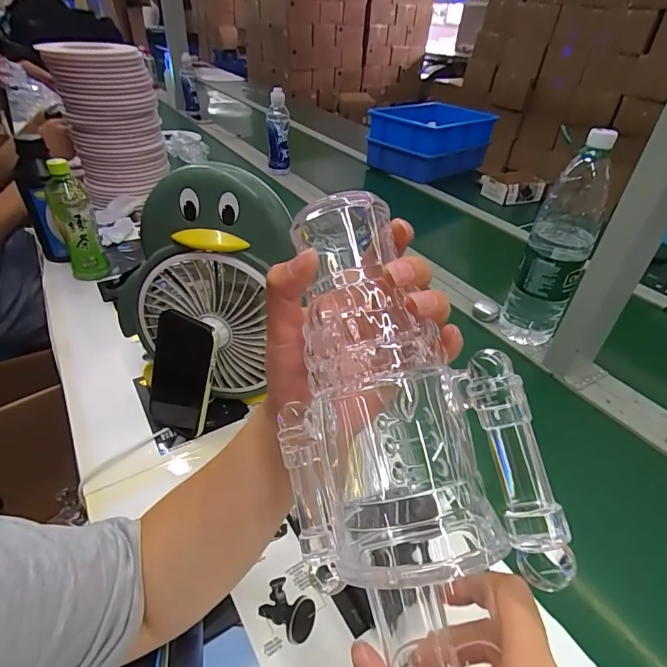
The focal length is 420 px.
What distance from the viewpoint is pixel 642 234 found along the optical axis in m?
0.522

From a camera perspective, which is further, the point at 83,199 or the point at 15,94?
the point at 15,94

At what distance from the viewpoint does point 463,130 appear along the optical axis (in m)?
1.310

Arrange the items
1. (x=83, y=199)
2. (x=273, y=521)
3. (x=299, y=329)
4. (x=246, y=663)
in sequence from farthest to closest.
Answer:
(x=83, y=199) > (x=246, y=663) > (x=273, y=521) > (x=299, y=329)

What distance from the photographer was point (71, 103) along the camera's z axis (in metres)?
0.913

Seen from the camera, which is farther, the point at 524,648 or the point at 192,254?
the point at 192,254

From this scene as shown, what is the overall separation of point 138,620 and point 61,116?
109.2cm

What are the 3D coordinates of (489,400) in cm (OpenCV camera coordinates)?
(6.8, 2.9, 18.4)

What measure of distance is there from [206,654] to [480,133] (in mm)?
1459

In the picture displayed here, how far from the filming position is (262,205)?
42.2 cm

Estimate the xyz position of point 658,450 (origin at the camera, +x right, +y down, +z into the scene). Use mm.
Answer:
(433, 156, 562)

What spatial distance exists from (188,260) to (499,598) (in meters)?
0.400

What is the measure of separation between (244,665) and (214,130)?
5.915 feet

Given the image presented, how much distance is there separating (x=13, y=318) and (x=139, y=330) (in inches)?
29.13

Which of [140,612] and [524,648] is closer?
[524,648]

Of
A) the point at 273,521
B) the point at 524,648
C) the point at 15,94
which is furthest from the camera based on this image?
the point at 15,94

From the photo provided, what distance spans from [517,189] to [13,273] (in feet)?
4.364

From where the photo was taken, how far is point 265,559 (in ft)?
1.337

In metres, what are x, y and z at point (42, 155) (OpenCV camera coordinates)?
(-0.492, -0.301, 0.713)

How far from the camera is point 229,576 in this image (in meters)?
0.303

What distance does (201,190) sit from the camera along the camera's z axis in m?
0.413

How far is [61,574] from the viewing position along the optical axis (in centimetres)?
26.2

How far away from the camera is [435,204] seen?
1.371 m
